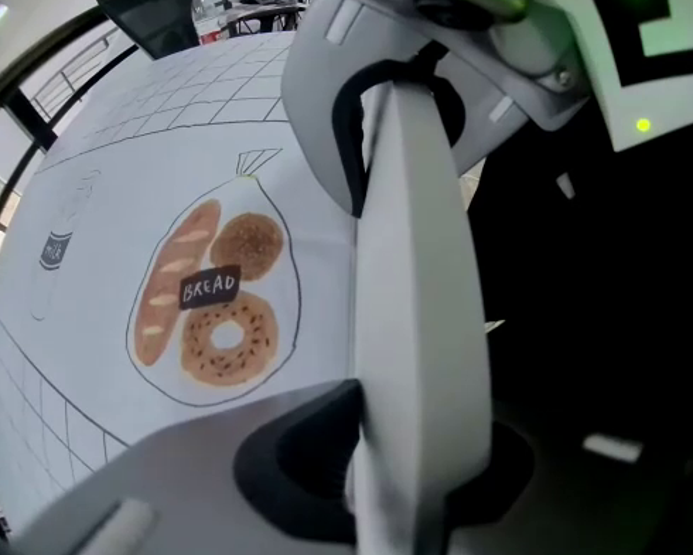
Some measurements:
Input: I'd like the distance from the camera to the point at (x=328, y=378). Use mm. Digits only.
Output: 117
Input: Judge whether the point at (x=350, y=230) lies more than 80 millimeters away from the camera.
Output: Yes
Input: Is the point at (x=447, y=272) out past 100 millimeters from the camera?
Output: No
